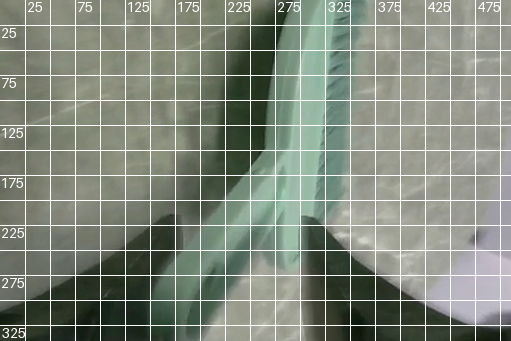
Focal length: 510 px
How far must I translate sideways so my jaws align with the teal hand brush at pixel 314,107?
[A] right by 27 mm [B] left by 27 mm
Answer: [A] right by 27 mm
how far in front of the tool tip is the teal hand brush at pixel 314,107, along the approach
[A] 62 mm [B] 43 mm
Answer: [A] 62 mm
